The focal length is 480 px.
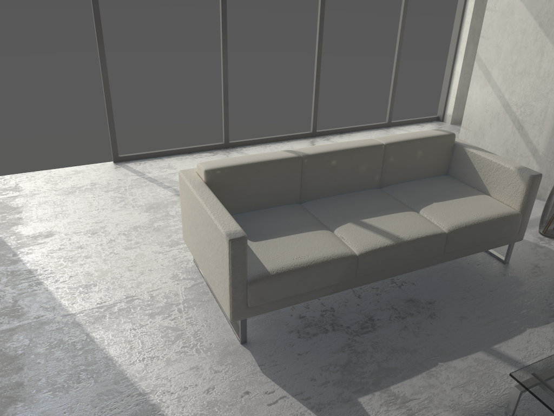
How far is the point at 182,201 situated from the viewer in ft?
8.66

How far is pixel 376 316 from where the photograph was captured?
8.11 ft

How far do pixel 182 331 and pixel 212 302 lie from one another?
10.0 inches

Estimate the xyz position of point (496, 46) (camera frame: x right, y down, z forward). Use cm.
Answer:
(180, -132, 392)

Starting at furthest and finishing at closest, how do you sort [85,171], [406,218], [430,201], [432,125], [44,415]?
1. [432,125]
2. [85,171]
3. [430,201]
4. [406,218]
5. [44,415]

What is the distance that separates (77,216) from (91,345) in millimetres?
1343

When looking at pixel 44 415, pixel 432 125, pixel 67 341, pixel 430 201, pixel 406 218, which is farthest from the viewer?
pixel 432 125

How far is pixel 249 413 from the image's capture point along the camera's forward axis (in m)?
1.92

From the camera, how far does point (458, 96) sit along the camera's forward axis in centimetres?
540

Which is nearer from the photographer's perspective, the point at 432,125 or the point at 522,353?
the point at 522,353

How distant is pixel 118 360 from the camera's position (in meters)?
2.15

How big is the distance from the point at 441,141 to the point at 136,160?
260 cm

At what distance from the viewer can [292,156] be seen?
2663 mm

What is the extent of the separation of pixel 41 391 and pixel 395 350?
1561 mm

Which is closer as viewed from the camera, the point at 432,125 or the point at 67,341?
the point at 67,341

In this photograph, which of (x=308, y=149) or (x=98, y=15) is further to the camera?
(x=98, y=15)

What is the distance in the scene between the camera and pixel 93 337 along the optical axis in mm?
2280

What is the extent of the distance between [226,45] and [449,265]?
2.64 metres

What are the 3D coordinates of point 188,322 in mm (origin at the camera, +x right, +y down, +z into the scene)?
(-441, 570, 2392)

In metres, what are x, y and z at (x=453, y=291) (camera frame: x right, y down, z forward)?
(0.99, 0.46, 2.69)

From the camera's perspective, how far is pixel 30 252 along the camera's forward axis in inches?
115

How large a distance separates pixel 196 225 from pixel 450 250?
137 cm

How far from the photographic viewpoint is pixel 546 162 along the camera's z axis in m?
3.70
